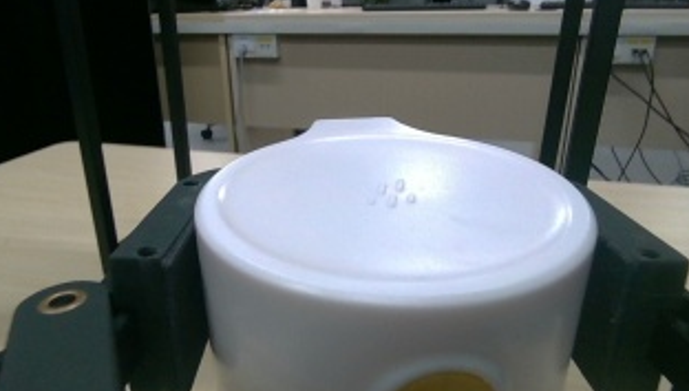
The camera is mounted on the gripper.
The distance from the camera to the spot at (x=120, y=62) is 1334 mm.
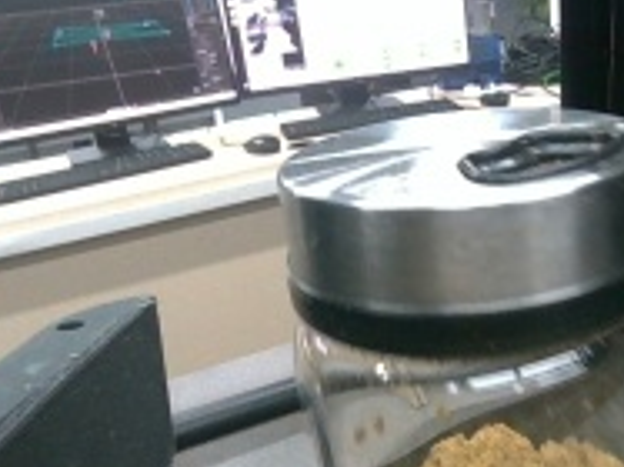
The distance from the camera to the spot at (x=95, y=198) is 1435 mm.
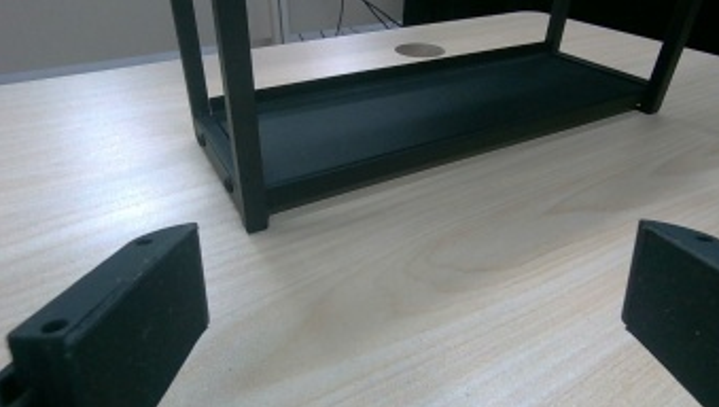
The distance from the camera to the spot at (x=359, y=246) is 200 mm.
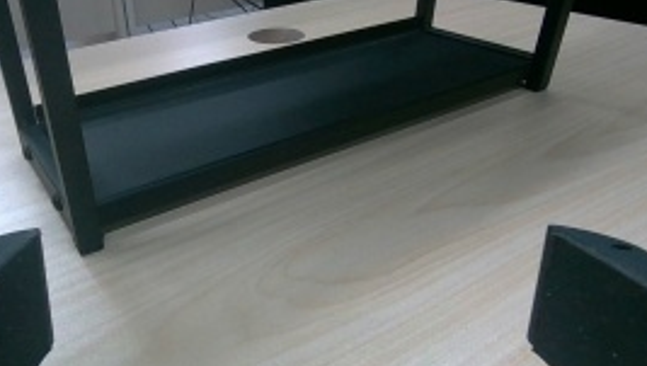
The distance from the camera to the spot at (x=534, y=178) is 265 mm.
